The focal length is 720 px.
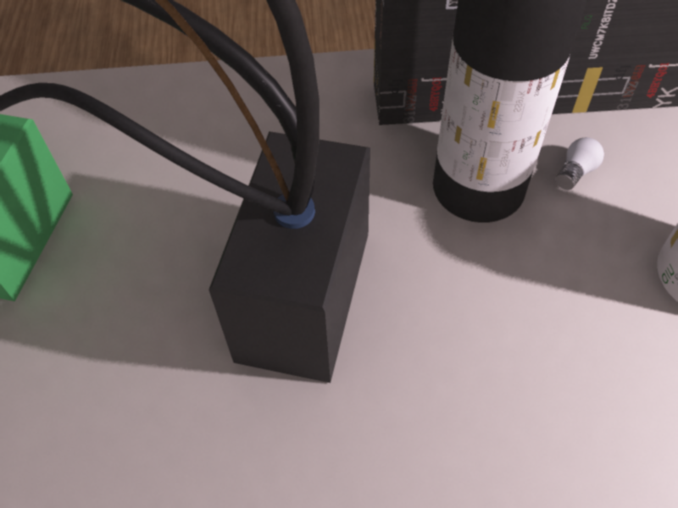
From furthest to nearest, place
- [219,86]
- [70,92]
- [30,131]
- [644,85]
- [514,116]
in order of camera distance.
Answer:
1. [219,86]
2. [644,85]
3. [30,131]
4. [514,116]
5. [70,92]

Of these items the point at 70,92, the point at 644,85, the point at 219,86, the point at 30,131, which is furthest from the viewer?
the point at 219,86

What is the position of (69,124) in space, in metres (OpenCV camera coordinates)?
(-0.239, -0.115, 0.643)

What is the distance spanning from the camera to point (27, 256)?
1.796 feet

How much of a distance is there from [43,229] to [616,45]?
1.552 ft

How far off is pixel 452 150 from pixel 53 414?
13.18 inches

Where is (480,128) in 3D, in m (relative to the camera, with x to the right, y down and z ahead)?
(0.095, -0.085, 0.490)

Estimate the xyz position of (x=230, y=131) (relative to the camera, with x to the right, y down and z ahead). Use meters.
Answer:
(-0.095, -0.107, 0.634)

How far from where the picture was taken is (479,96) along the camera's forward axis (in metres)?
0.469

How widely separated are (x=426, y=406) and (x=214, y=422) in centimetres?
14.4

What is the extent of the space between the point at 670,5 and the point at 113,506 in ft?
1.743

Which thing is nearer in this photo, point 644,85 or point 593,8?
point 593,8

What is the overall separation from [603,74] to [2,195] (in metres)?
0.476

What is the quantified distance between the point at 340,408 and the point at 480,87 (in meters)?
0.232

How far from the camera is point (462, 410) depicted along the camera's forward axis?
0.490 meters

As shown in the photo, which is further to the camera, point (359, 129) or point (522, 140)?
point (359, 129)

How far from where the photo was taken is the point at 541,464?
469mm

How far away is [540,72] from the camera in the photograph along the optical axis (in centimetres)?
44.5

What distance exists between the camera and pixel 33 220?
1.793 feet

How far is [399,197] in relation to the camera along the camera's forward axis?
1.936 feet

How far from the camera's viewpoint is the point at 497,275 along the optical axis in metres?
0.548

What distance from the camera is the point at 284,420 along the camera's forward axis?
0.489 m
